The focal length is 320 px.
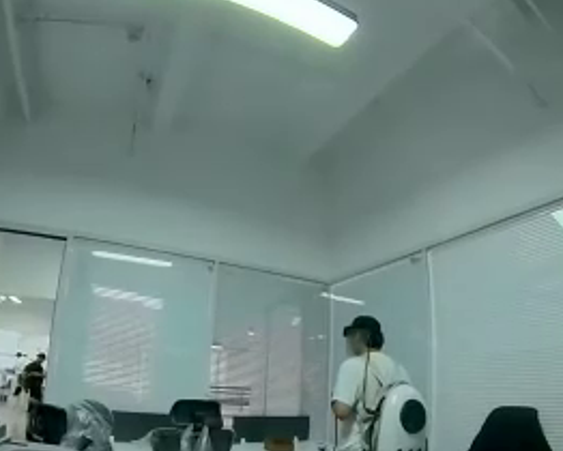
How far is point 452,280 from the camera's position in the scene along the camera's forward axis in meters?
2.174

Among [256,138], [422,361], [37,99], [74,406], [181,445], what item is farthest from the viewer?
[256,138]

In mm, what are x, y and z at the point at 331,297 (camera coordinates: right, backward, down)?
(514, -3217, 696)

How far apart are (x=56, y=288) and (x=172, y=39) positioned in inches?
80.65

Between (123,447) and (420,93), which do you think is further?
(420,93)

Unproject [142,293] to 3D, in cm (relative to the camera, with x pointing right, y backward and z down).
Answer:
(-107.6, -235.4, 49.5)

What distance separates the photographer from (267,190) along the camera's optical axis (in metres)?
3.316

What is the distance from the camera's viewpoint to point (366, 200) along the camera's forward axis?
10.361ft

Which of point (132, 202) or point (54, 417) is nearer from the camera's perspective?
point (54, 417)

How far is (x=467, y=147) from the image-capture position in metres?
2.361

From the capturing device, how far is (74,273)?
2.147 m

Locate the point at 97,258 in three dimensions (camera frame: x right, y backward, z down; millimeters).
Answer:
(-1411, -2282, 199)

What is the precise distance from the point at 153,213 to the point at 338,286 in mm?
1851

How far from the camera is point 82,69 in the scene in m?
2.354

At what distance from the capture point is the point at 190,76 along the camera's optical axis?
8.613 feet

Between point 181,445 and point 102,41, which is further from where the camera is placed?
point 102,41

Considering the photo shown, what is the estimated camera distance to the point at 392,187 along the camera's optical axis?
2905 millimetres

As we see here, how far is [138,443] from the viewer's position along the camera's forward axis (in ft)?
5.630

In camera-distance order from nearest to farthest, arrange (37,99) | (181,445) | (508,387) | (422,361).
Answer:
(181,445) → (508,387) → (422,361) → (37,99)

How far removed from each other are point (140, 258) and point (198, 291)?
0.547 metres

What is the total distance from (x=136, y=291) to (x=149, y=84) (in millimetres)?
1701

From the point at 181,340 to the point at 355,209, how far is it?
202.8cm

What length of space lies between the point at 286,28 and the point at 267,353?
255.3 cm
